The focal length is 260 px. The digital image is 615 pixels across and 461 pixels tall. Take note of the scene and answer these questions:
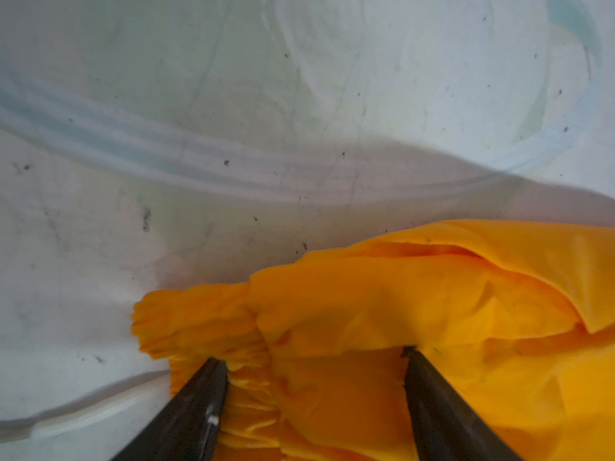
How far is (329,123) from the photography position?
0.338 ft

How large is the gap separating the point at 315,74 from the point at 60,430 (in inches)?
6.21

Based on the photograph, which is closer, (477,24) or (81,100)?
(81,100)

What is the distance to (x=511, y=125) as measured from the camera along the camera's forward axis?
125 mm

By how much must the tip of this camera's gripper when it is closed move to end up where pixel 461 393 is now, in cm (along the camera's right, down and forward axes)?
(5.7, 1.1, 0.4)

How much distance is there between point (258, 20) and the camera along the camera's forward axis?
90mm

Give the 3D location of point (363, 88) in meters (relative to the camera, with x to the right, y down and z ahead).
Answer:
(0.023, -0.054, 0.103)

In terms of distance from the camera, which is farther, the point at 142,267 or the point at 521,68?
the point at 521,68

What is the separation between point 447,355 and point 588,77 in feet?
0.524

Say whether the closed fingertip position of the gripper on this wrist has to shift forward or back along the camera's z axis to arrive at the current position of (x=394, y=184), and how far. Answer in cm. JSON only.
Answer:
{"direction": "forward", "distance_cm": 2.0}

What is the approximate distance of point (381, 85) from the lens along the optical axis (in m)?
0.105

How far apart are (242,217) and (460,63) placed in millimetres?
115

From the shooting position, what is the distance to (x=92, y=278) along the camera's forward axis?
94 millimetres

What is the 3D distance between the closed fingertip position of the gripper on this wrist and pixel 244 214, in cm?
6.1

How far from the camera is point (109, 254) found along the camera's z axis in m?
0.094

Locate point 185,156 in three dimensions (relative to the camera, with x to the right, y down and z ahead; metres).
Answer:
(-0.043, -0.025, 0.093)

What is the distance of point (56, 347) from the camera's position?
96mm

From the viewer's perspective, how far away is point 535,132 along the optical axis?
130mm

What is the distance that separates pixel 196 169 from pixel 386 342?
89 millimetres

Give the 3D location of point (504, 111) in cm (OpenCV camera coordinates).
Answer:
(9.7, -5.5, 12.2)

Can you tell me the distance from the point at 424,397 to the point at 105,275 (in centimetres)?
11.3

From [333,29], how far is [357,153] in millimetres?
44

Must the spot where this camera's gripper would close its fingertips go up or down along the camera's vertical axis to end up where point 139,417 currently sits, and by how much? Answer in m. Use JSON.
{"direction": "down", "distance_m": 0.022}

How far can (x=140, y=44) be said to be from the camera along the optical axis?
83 millimetres
